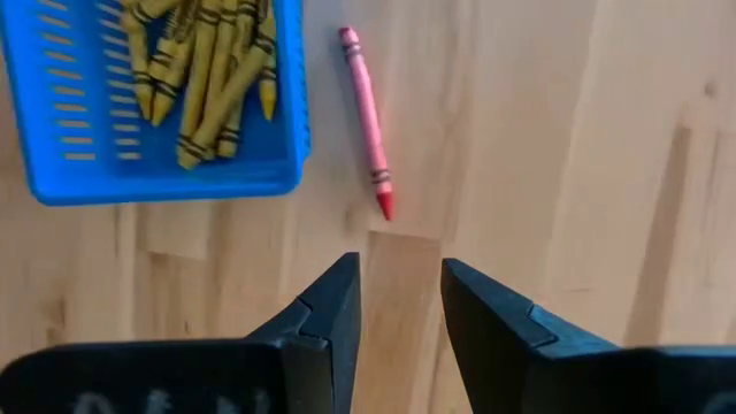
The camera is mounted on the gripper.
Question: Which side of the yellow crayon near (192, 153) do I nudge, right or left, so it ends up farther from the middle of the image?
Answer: Right.

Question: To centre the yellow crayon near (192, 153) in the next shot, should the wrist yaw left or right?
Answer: Left.

